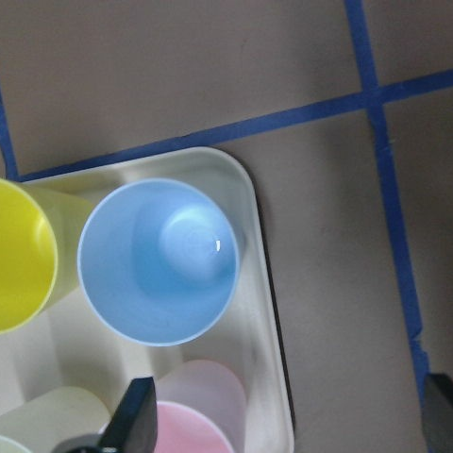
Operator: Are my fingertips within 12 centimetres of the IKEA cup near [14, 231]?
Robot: no
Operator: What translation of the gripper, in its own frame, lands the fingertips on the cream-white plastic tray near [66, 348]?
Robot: left by 14.0 centimetres, down by 4.0 centimetres, forward by 13.2 centimetres
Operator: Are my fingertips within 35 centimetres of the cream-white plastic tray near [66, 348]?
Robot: yes
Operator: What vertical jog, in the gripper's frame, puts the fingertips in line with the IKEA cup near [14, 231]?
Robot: up by 4.3 centimetres
